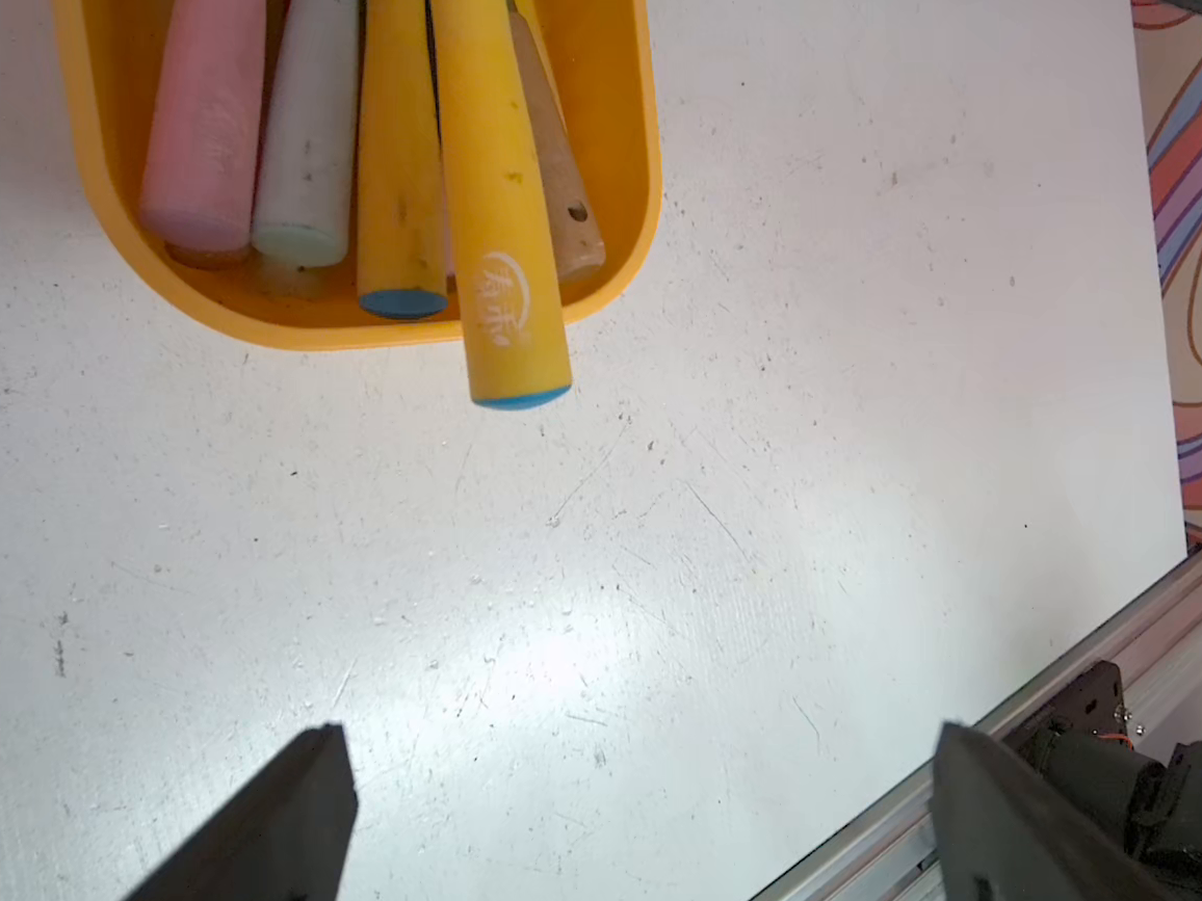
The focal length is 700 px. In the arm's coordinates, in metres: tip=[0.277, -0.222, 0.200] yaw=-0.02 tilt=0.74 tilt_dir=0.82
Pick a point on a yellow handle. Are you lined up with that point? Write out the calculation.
Yellow handle: pixel (504, 267)
Spot straight below the gripper: (368, 550)
Offset right in the picture ~ 0.003 m
Offset up in the picture ~ 0.076 m
Picture right, in the arm's axes = (cos(yaw), sin(yaw)) = (cos(-0.02), sin(-0.02)) = (1.000, -0.020)
Picture up, in the arm's axes = (-sin(yaw), cos(yaw)) = (0.020, 1.000)
Move = offset right * picture right + offset up * picture up = 0.003 * (1.000, -0.020) + 0.076 * (0.020, 1.000) = (0.005, 0.076) m
Goal = tip + move = (0.277, -0.222) + (0.005, 0.076) = (0.282, -0.146) m
Distance to move = sqrt(0.005**2 + 0.076**2) = 0.076 m
Lined up (within 0.02 m)? 0.076 >= 0.02, so no
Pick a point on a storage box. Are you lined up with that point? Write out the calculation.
Storage box: pixel (96, 16)
Spot straight below the gripper: (368, 550)
Offset right in the picture ~ -0.078 m
Offset up in the picture ~ 0.140 m
Picture right, in the arm's axes = (cos(yaw), sin(yaw)) = (cos(-0.02), sin(-0.02)) = (1.000, -0.020)
Picture up, in the arm's axes = (-sin(yaw), cos(yaw)) = (0.020, 1.000)
Move = offset right * picture right + offset up * picture up = -0.078 * (1.000, -0.020) + 0.140 * (0.020, 1.000) = (-0.075, 0.142) m
Goal = tip + move = (0.277, -0.222) + (-0.075, 0.142) = (0.202, -0.080) m
Distance to move = sqrt((-0.075)**2 + 0.142**2) = 0.161 m
Lined up (within 0.02 m)? 0.161 >= 0.02, so no
